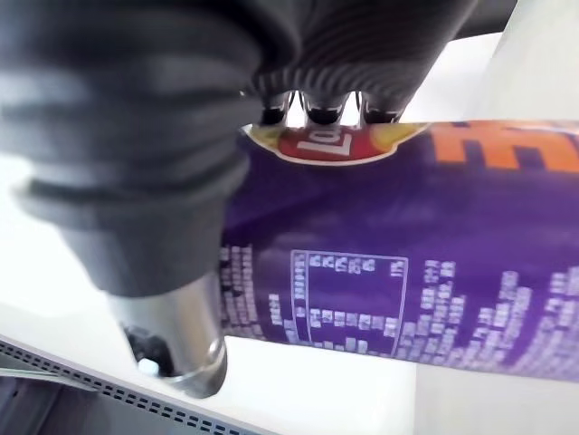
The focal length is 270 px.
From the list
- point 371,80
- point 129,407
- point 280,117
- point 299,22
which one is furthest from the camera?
point 129,407

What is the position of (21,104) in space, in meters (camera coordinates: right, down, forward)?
(-0.038, -0.018, 0.039)

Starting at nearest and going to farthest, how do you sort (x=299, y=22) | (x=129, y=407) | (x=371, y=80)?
(x=299, y=22) < (x=371, y=80) < (x=129, y=407)

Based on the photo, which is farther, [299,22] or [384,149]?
[384,149]

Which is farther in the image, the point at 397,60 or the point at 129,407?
the point at 129,407

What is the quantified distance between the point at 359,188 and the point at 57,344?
2.696ft

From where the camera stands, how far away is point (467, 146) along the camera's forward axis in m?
0.08

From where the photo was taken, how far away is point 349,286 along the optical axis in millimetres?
74

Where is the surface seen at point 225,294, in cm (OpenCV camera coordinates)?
(-1.7, 2.0, 8.1)

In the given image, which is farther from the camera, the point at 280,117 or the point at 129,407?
the point at 129,407

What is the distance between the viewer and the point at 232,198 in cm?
7.6

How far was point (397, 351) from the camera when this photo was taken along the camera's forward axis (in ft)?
0.26

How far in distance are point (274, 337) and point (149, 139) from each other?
68 millimetres

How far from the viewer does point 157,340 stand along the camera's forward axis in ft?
0.21

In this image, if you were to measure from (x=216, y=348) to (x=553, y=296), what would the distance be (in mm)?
84

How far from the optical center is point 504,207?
0.218ft

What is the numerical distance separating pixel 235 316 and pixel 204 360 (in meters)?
0.02

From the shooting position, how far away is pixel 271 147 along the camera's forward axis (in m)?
0.09

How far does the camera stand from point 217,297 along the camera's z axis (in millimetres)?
70

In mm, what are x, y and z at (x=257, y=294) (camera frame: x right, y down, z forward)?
(-7, 19, 79)

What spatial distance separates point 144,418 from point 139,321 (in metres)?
0.65

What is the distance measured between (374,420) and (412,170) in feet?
1.81

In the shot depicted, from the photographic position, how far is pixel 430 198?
70 millimetres
